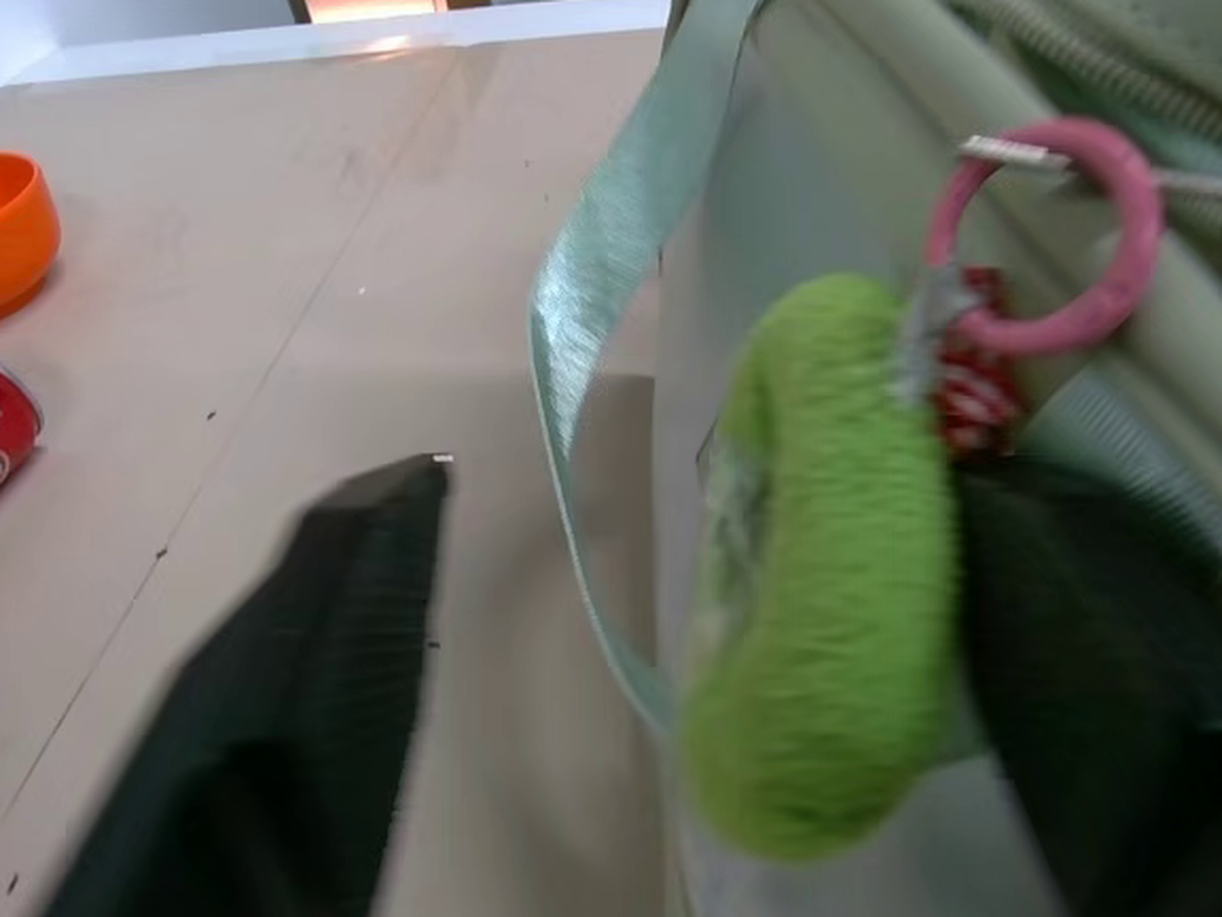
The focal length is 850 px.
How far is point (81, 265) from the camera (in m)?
0.436
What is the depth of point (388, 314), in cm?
36.9
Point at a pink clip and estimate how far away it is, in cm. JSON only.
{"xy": [1095, 145], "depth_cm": 7.1}
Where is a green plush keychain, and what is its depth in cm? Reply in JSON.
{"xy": [822, 661], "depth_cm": 7.1}
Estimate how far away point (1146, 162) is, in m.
0.074
